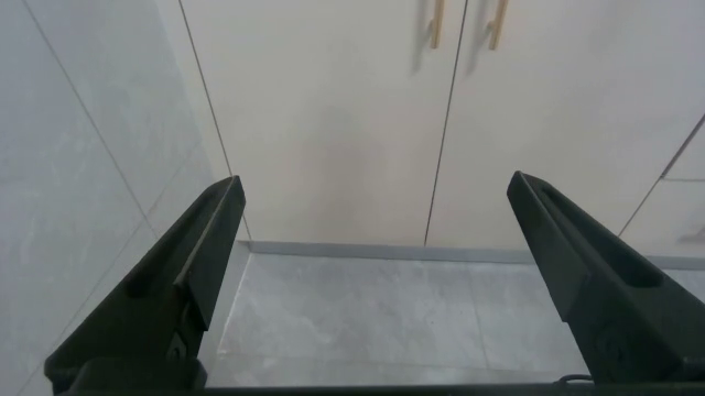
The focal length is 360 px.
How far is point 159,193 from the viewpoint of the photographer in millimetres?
512

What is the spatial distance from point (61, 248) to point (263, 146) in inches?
13.49

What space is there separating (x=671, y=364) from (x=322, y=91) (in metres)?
0.548

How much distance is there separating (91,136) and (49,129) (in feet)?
0.161

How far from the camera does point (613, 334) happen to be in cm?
8.4

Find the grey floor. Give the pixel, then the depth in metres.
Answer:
[353,319], 0.803 metres

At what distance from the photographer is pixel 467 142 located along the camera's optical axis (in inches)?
24.44

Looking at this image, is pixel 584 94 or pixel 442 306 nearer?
pixel 584 94

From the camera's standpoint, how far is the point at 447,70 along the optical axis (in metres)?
0.538

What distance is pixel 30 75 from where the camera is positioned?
0.315 m

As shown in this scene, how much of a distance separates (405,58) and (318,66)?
130mm

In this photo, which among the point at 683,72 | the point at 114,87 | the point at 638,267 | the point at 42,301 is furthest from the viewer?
the point at 683,72

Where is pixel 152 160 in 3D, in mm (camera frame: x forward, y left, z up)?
(492, 272, 56)

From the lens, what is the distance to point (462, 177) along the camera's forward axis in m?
0.673

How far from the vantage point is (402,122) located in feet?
1.965

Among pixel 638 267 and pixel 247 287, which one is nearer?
pixel 638 267

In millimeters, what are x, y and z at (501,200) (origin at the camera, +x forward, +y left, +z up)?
(712, -301, 0)

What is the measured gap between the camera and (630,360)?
7.9 cm
